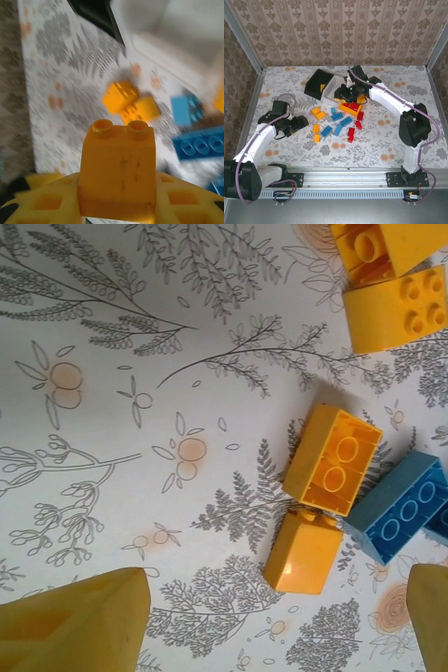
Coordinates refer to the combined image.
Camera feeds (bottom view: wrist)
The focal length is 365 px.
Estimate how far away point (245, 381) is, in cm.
17.0
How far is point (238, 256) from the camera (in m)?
0.156
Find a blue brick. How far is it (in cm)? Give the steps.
Pixel: (400, 506)
Edge pixels: (379, 483), (423, 526)
Size in pixels = √((423 - 379)² + (526 - 483)²) = 62 px
Actual size ≈ 3.7 cm
Distance from the camera = focal length · actual size / size in pixels = 365 · 3.7 / 62 = 21.8 cm
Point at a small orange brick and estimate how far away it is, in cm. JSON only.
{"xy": [304, 552], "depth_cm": 19.0}
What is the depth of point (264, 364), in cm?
17.3
